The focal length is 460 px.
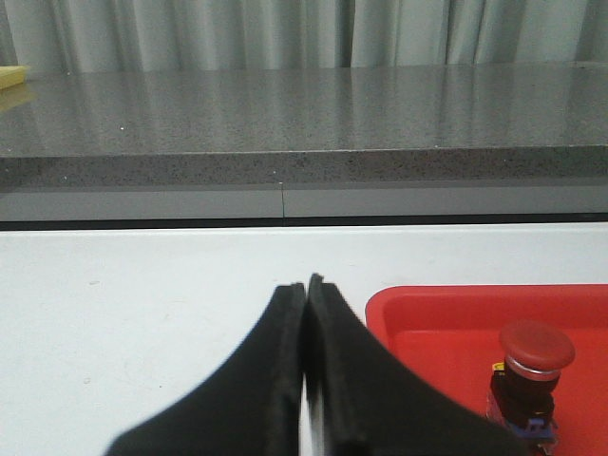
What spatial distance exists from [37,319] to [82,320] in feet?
0.14

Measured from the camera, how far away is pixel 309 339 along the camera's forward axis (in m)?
0.11

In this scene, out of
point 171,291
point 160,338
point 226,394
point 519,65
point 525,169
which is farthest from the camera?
point 519,65

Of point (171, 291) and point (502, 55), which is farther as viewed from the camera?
point (502, 55)

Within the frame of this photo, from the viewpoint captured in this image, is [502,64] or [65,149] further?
[502,64]

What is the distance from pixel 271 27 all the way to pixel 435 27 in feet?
1.22

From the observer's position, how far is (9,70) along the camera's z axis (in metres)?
0.99

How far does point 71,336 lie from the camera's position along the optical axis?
39.6cm

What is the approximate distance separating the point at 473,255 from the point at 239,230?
10.53 inches

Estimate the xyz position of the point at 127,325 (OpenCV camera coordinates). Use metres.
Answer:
(-0.154, 0.103, 0.407)

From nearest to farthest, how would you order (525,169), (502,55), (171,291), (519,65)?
(171,291), (525,169), (519,65), (502,55)

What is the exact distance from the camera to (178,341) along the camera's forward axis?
1.266ft

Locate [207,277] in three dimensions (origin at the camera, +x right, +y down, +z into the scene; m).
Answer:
(-0.098, 0.072, 0.472)

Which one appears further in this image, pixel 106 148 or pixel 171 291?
pixel 106 148

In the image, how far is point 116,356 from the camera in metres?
0.37

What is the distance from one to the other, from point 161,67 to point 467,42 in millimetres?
725

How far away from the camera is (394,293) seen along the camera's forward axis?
1.265ft

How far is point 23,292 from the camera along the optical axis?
1.501ft

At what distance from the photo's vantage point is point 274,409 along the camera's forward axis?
6.5 cm

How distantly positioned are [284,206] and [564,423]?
357mm

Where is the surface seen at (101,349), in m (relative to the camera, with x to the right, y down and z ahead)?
(-0.165, 0.115, 0.381)

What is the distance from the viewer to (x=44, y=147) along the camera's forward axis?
570 millimetres

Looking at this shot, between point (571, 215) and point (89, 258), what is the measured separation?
554 millimetres
